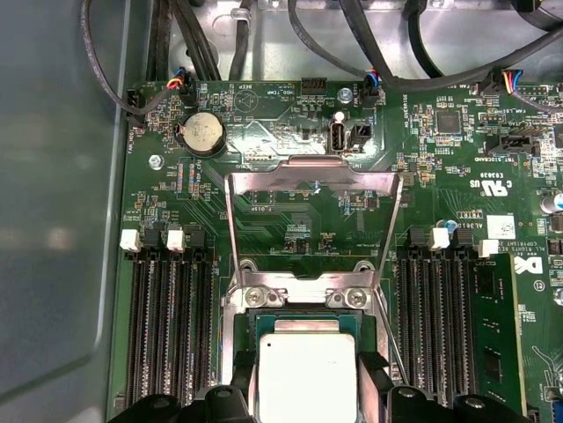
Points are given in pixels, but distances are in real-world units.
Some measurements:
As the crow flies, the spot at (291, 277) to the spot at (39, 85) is 12.0cm.
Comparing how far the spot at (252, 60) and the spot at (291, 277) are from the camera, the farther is the spot at (252, 60).
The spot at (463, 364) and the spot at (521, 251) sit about 6.0cm from each other.
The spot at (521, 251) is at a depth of 16.4cm.
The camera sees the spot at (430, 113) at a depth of 17.5cm.
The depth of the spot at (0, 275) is 10.2cm.
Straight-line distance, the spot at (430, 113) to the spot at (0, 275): 18.9cm.
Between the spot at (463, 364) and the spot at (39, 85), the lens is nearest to the spot at (39, 85).
